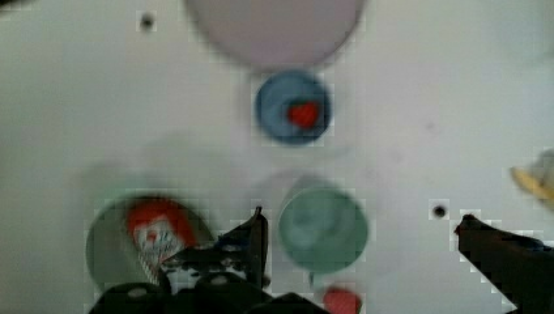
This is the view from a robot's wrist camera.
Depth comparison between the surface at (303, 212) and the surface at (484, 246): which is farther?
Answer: the surface at (303, 212)
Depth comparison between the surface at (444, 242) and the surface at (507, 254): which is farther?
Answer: the surface at (444, 242)
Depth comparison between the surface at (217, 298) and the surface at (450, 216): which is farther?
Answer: the surface at (450, 216)
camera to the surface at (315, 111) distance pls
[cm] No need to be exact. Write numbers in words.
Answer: fifty-five centimetres
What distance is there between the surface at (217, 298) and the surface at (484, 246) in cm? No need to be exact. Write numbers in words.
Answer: eleven centimetres
